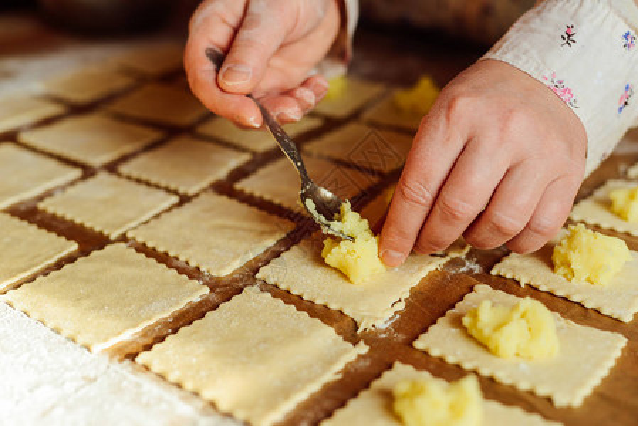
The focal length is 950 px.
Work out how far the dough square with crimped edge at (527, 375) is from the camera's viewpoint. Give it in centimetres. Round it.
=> 38 centimeters
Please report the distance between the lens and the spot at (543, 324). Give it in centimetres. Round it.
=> 38 centimeters
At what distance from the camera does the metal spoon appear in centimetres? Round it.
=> 45 centimeters
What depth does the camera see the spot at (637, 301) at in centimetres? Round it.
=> 41 centimeters
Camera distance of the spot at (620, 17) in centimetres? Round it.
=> 44 centimeters
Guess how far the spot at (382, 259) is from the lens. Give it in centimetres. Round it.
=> 42 centimeters
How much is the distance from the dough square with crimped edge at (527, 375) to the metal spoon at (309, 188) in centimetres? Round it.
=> 14 centimeters
